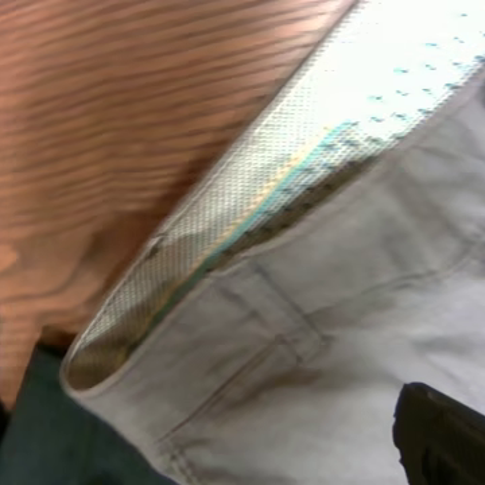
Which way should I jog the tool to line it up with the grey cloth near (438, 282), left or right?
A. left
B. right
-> B
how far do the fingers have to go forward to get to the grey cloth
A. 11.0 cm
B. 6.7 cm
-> B
